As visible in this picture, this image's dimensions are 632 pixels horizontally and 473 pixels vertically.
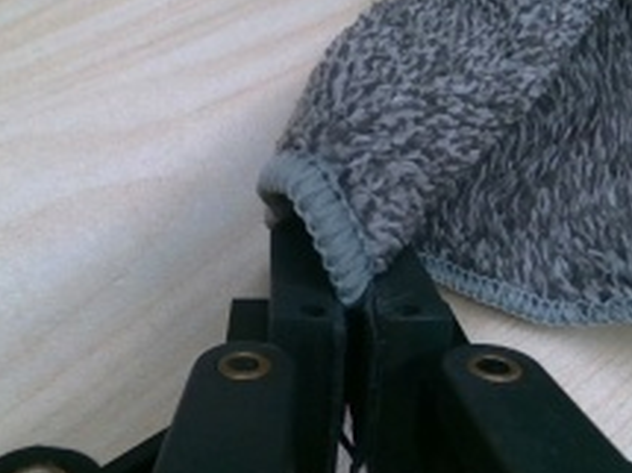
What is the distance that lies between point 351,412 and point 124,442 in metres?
0.04

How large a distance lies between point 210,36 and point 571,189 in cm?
8.5

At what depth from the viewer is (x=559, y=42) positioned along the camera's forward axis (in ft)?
0.35

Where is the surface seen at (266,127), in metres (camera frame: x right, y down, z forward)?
(-0.011, -0.024, 0.139)

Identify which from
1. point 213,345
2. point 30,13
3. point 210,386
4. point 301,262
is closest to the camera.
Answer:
point 210,386

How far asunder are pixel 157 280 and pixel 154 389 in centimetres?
2.1

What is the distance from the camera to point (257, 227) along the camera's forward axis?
0.13 metres

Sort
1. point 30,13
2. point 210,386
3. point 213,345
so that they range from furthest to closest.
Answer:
point 30,13 > point 213,345 > point 210,386

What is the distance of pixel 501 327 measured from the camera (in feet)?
0.38

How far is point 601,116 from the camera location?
14.1cm

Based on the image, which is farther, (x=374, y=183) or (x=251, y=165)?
(x=251, y=165)

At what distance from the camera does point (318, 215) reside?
0.09m

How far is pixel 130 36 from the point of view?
0.14 meters

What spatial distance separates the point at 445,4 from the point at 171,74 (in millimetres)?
64

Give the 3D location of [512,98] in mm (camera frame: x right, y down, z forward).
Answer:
(30, -21, 99)

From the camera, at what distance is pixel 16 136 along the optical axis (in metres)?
0.13

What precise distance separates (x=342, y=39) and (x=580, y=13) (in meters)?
0.04

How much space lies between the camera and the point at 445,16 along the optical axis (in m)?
0.10

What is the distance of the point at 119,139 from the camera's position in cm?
13.2

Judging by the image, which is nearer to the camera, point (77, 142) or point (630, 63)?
point (77, 142)

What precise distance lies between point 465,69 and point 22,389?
9.2cm

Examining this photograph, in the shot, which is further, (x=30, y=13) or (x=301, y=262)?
(x=30, y=13)

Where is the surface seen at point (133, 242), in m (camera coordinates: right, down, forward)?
(-0.036, 0.001, 0.124)
